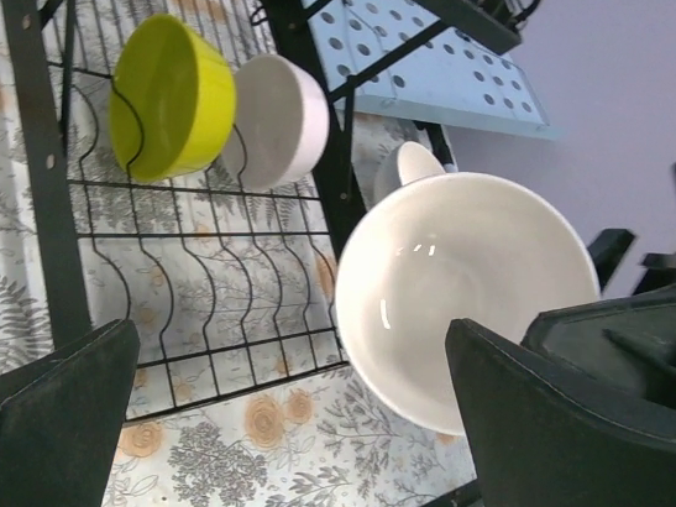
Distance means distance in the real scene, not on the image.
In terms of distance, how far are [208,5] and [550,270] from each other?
17.66 inches

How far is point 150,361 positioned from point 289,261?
0.616 feet

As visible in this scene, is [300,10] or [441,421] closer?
[441,421]

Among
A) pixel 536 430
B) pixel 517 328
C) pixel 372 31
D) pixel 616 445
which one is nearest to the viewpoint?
pixel 616 445

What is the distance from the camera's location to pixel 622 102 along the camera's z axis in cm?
79.4

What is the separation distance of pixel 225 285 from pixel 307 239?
4.77 inches

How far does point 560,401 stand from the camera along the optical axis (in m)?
0.089

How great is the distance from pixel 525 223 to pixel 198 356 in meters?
0.241

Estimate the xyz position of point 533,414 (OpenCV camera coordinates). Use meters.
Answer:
(0.035, 0.029, 0.098)

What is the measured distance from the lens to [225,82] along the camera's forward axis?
0.347m

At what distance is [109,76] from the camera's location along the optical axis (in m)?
0.399

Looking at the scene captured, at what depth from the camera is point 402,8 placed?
787 mm

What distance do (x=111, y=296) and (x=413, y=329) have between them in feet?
0.697

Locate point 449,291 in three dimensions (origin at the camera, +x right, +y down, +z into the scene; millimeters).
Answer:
(56, 19, 275)

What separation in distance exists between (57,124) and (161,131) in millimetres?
100

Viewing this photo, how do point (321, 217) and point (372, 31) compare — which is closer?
point (321, 217)

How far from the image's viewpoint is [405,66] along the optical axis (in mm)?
720

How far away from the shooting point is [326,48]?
0.653 m

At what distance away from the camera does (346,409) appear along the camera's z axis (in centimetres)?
49.4

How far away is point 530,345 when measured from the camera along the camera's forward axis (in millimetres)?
232

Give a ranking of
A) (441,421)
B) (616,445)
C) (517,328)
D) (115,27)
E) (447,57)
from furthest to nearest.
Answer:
(447,57)
(115,27)
(517,328)
(441,421)
(616,445)

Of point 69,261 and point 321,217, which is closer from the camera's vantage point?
point 69,261

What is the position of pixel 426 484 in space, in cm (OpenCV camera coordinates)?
(9.0, 23.5, 54.4)
